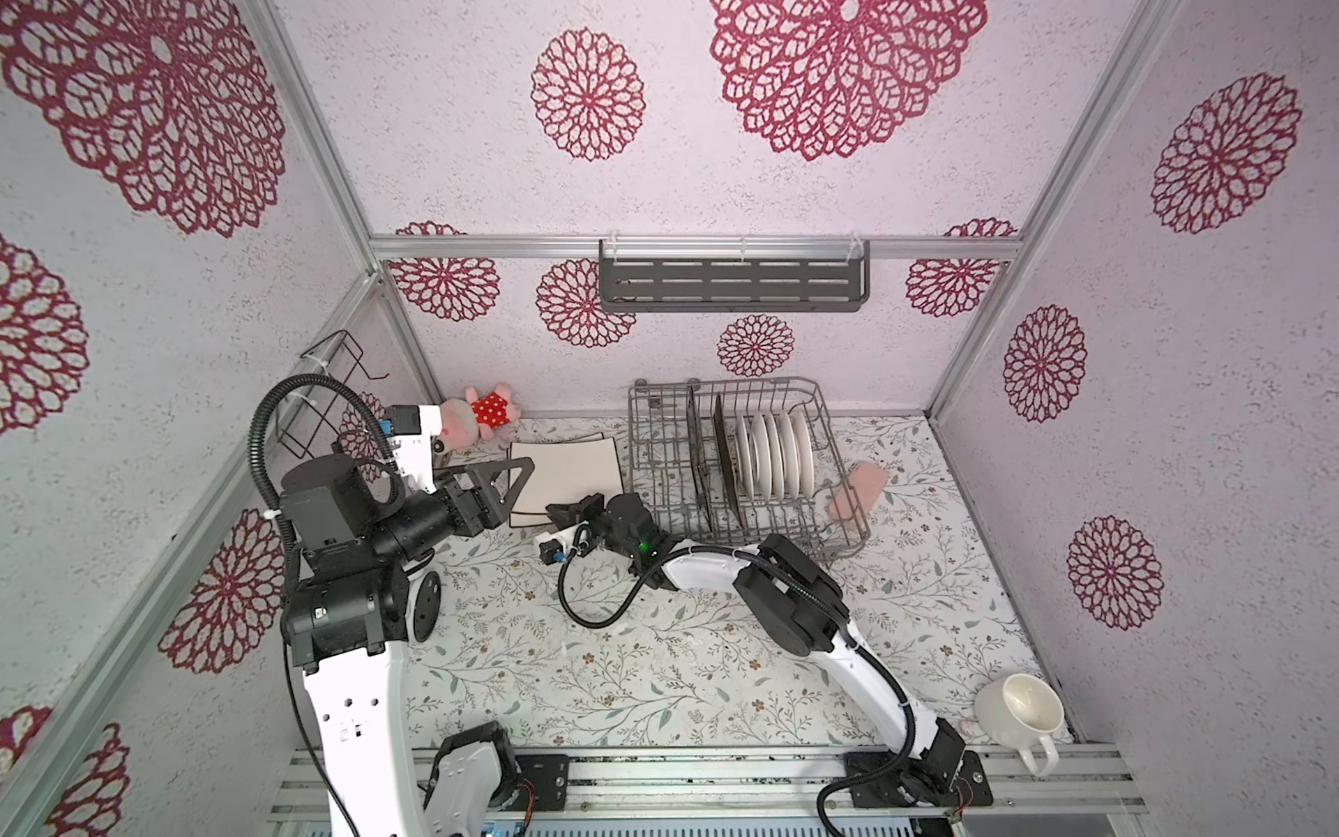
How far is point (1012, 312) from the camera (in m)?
1.020
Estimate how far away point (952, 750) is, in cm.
66.6
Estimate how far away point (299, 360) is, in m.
0.787
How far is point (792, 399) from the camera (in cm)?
126.6
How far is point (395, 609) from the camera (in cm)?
42.9
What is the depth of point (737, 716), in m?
0.816
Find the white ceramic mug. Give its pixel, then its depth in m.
(1022, 711), 0.803 m
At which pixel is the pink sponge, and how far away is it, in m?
(866, 478), 1.096 m
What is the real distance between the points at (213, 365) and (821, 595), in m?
0.806
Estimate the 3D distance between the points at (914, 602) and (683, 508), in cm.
46.2
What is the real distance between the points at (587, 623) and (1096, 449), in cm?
85.2
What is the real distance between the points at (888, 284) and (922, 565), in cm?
55.2
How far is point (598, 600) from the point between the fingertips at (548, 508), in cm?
19.1
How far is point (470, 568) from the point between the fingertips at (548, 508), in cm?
19.9
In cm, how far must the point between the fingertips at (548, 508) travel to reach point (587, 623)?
23.0
